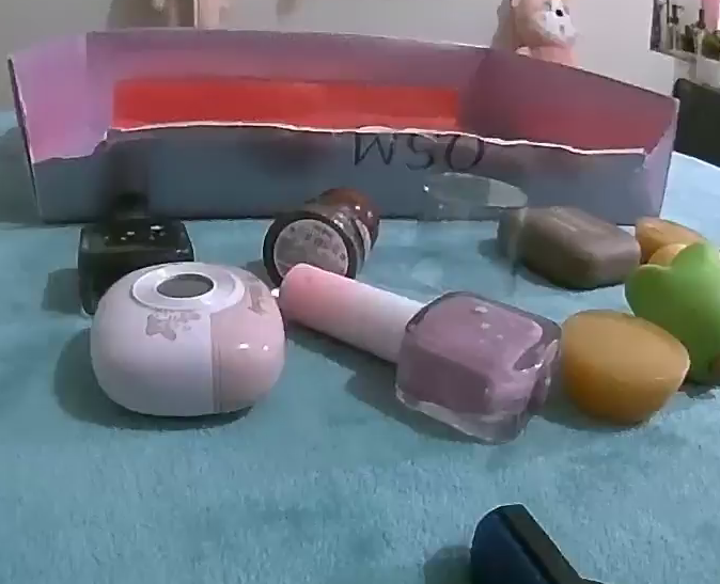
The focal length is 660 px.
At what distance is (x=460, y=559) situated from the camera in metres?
0.12

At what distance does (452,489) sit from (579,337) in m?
0.06

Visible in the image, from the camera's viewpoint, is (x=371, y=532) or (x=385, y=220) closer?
(x=371, y=532)

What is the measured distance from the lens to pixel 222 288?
15.2 cm

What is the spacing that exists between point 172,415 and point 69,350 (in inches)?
1.74

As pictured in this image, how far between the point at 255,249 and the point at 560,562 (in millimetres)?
174

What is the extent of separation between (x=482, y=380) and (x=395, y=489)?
32 millimetres

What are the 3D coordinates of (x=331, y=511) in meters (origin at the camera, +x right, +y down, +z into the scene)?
(-0.004, 0.042, 0.123)

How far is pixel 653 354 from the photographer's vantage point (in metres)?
0.16

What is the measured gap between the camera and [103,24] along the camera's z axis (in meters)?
1.18

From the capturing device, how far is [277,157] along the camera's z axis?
251 millimetres

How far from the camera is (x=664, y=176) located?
0.33 m

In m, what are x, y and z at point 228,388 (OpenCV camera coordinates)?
(-0.028, 0.021, 0.139)

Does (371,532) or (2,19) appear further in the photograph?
(2,19)

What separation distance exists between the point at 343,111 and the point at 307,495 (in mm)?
384

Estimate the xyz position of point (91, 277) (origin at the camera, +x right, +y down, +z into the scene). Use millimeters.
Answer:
(-76, -5, 177)

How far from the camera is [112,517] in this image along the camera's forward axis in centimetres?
11.2

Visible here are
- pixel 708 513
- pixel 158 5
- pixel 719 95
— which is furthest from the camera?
pixel 719 95

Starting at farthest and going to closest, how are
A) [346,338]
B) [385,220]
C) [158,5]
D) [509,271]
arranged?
[158,5] > [385,220] > [509,271] > [346,338]

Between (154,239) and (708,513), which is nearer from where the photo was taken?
(708,513)

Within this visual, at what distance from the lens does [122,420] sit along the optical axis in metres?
0.14

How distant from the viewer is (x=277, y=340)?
0.487ft

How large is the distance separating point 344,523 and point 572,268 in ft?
0.50
